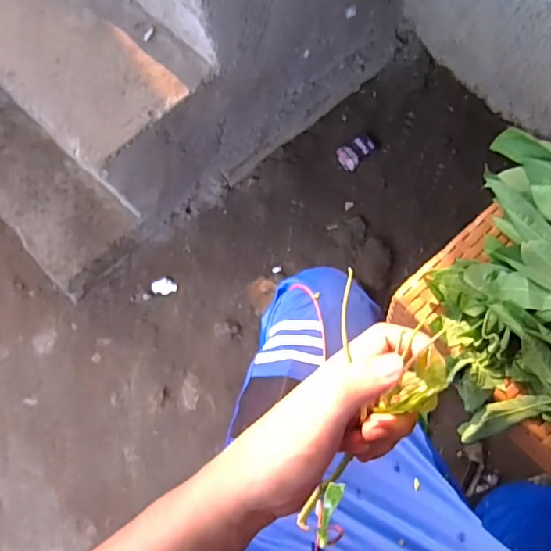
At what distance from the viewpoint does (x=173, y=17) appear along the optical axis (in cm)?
105.1

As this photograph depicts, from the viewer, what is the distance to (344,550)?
0.434 m

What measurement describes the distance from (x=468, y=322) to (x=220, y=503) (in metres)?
0.236

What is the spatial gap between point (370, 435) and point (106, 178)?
0.894 metres

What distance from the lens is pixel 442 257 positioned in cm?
42.6

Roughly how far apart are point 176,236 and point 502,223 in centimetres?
93.0

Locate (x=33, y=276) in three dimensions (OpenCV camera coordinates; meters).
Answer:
(-0.570, 0.006, 1.277)

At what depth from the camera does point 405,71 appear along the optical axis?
4.381 feet

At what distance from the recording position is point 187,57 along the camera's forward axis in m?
1.070

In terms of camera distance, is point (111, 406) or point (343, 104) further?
point (343, 104)

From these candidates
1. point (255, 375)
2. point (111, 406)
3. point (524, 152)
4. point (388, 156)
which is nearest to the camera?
point (524, 152)

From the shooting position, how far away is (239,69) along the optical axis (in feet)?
3.614

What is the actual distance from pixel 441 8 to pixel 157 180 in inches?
30.64

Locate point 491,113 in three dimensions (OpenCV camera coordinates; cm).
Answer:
(55.6, -41.0, 128.6)

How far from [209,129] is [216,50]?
0.187 m

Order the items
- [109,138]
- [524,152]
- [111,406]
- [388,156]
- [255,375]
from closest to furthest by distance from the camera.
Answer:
1. [524,152]
2. [255,375]
3. [109,138]
4. [111,406]
5. [388,156]

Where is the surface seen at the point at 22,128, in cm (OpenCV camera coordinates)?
(-61.6, -35.8, 134.3)

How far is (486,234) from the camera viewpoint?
425 mm

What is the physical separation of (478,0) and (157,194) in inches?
32.57

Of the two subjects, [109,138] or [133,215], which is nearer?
[109,138]

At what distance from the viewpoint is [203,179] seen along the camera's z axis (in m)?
1.254

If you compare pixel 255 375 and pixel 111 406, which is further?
pixel 111 406

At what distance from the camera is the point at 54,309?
1240 millimetres
